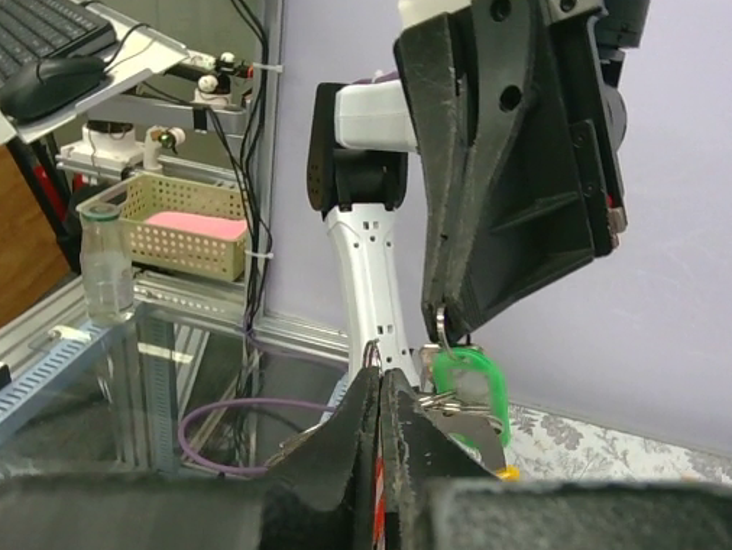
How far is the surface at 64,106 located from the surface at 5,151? 196.0 cm
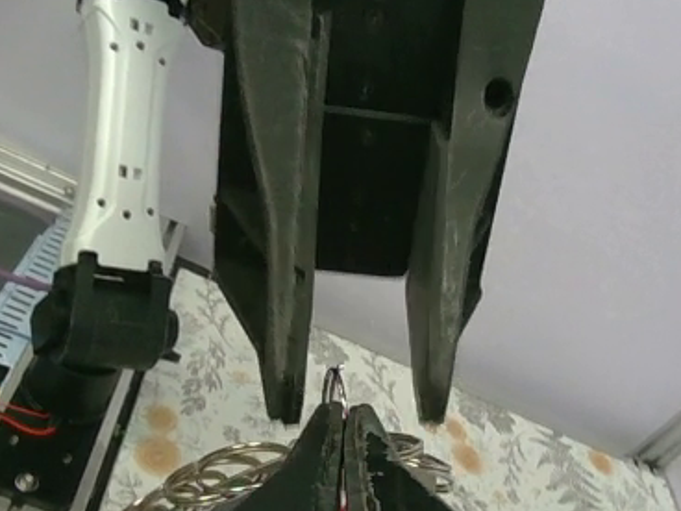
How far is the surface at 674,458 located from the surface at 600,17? 62.6 cm
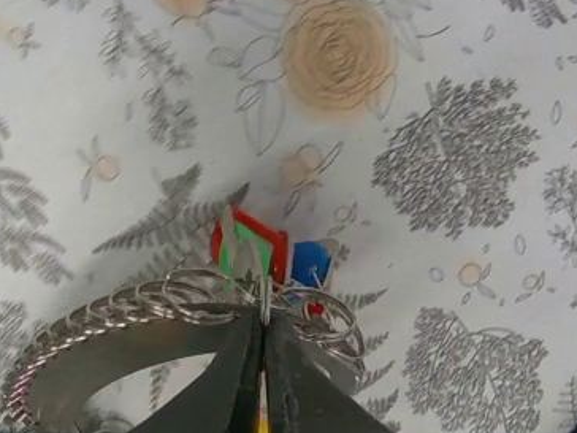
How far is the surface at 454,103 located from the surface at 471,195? 3.5 cm
